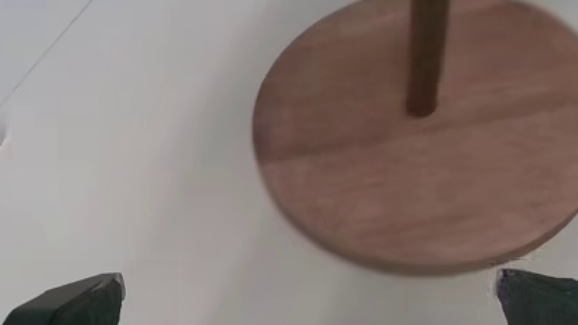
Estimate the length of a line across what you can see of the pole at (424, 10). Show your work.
Real size ≈ 1.2 cm
Endpoints: (411, 9), (448, 12)
Apparent size = sqrt((448 - 411)^2 + (12 - 9)^2) = 37 px
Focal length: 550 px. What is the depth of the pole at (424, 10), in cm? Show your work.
Depth = focal length * real size / apparent size = 550 * 1.2 / 37 = 17.8 cm
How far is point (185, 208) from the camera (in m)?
0.24
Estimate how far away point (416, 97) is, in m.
0.21
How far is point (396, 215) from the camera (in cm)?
20.4
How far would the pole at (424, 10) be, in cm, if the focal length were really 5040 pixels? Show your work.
Depth = focal length * real size / apparent size = 5040 * 1.2 / 37 = 163.5 cm
